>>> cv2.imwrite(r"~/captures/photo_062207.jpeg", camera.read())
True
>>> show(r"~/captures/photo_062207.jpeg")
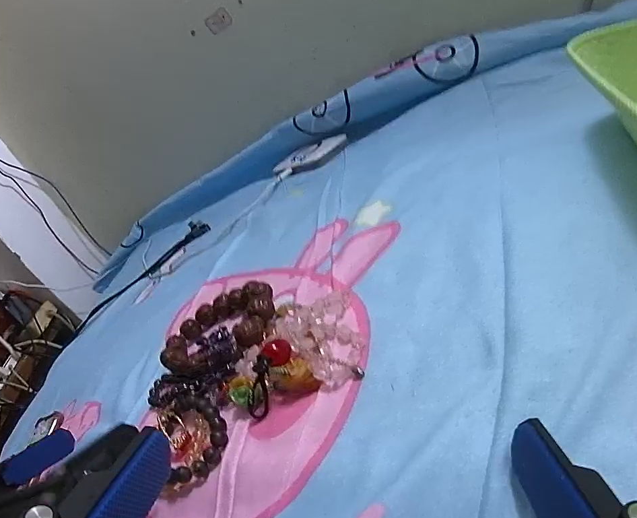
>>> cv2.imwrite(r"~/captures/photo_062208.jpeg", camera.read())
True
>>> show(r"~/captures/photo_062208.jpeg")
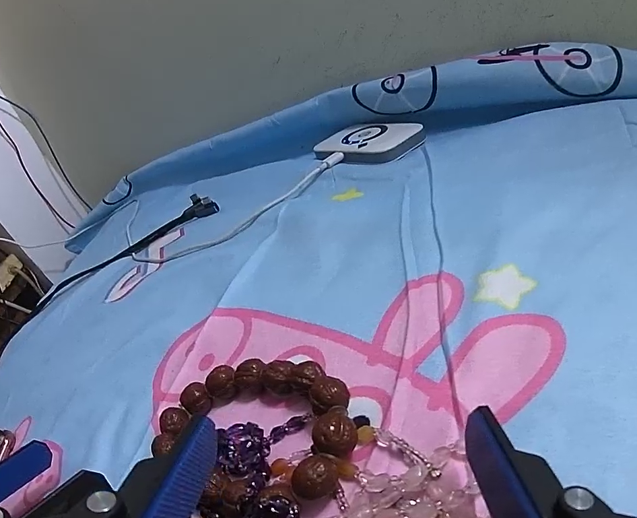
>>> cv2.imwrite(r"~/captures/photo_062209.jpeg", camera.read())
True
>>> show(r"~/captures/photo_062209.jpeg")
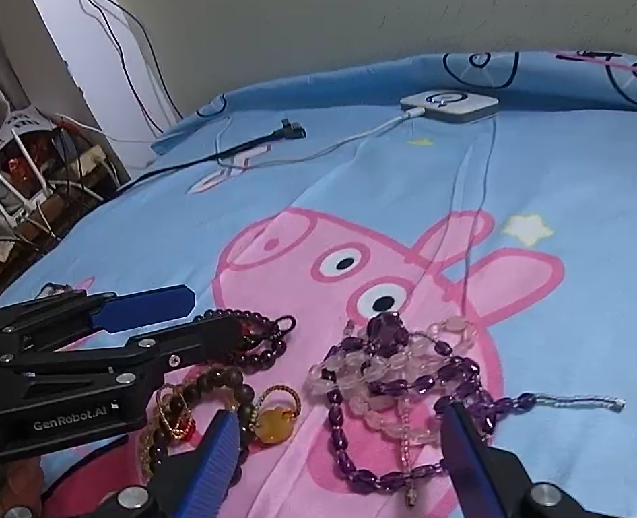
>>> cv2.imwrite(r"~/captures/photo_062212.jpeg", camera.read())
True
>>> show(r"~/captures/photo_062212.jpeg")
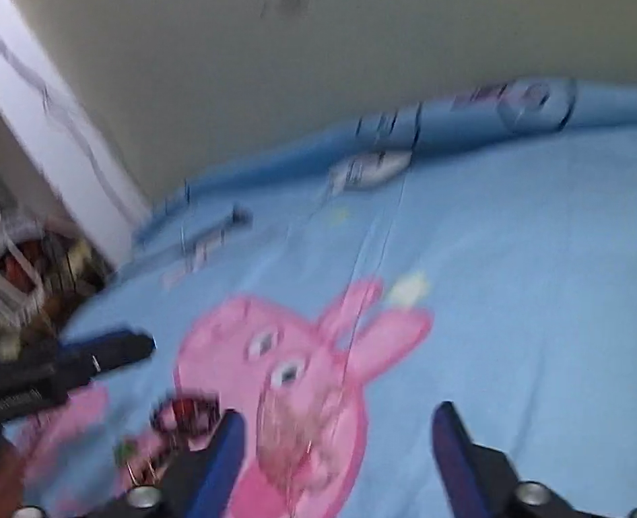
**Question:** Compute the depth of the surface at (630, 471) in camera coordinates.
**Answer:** I'd say 101 mm.

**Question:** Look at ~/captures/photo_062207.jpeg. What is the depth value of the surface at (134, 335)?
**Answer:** 395 mm from the camera.

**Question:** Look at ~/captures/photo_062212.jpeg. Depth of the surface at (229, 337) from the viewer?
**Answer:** 310 mm or so.

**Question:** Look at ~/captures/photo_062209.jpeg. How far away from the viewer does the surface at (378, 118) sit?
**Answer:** About 397 mm from the camera.

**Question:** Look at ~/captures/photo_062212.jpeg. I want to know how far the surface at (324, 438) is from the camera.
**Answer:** The surface at (324, 438) sits about 188 mm away.

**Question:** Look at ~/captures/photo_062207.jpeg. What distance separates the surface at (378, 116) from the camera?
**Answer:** About 424 mm.

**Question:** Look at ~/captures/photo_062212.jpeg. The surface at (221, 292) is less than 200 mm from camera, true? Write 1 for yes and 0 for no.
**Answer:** 0

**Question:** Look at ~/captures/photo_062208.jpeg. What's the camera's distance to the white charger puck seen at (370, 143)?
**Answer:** Roughly 332 mm.

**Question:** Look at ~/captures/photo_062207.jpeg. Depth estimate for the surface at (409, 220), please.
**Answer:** Roughly 246 mm.

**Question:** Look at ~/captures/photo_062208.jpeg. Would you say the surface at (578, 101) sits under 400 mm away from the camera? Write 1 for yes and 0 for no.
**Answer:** 1

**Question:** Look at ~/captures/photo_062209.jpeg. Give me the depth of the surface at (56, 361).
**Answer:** Maybe 128 mm.

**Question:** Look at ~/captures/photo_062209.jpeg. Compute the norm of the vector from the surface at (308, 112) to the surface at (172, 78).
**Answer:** That's roughly 367 mm.

